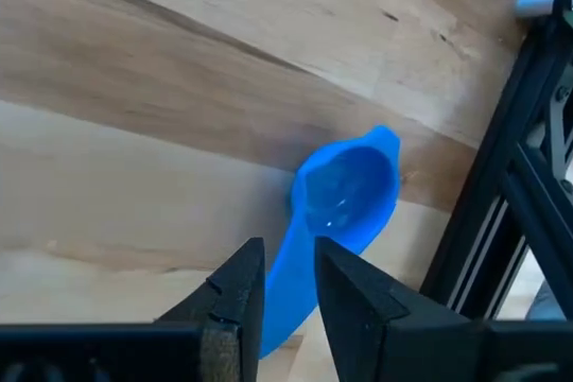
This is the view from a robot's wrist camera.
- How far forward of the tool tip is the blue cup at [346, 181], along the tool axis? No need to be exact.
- 6 cm or so.
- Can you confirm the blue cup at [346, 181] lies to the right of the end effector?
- Yes.
